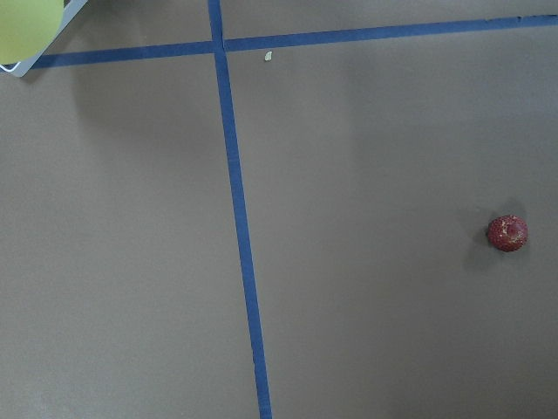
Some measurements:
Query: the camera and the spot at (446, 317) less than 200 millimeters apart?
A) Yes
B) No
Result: B) No
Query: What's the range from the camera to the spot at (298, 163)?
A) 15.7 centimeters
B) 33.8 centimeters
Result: B) 33.8 centimeters
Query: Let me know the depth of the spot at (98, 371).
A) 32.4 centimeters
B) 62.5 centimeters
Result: A) 32.4 centimeters
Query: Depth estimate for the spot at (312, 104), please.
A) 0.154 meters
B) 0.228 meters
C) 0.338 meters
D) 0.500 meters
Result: C) 0.338 meters
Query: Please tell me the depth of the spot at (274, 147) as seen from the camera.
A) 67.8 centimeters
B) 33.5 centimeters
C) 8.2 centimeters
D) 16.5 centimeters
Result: B) 33.5 centimeters
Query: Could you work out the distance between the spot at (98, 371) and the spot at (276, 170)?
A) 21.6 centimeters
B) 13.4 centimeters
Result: A) 21.6 centimeters
